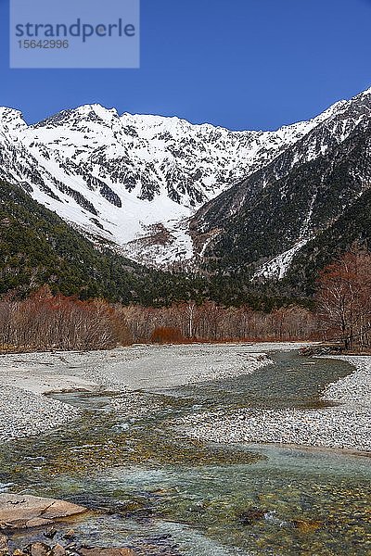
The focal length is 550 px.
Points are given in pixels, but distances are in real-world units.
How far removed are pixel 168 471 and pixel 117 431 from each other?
6662 millimetres

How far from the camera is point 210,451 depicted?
786 inches

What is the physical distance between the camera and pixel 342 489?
15.3 m

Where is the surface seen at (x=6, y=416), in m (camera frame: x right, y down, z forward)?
(-8.58, 6.67, 26.42)

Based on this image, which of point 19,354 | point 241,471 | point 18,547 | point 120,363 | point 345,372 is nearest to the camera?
point 18,547

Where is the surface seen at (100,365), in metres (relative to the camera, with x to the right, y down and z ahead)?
(-9.69, 10.00, 62.72)

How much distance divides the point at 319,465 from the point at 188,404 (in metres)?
14.4

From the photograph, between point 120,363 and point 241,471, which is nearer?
point 241,471

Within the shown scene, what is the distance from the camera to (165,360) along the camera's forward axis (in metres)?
70.2

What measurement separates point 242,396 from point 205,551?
23596 mm

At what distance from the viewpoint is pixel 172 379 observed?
153 ft

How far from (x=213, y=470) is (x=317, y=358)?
179ft

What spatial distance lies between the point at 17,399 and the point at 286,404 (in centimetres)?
1525

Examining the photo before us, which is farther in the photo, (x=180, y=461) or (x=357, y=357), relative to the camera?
(x=357, y=357)

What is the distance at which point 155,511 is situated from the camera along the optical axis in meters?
13.7

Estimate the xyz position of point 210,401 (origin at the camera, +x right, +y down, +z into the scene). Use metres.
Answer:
(1.46, 7.34, 32.59)

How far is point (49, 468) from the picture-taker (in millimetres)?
17516

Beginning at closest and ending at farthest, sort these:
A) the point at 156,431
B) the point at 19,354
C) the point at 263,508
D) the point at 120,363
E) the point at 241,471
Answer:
1. the point at 263,508
2. the point at 241,471
3. the point at 156,431
4. the point at 120,363
5. the point at 19,354

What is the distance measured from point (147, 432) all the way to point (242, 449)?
16.2ft

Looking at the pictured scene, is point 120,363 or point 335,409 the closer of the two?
point 335,409

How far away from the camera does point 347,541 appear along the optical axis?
11703 millimetres

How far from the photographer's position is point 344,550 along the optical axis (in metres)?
11.3

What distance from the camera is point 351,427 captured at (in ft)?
75.9
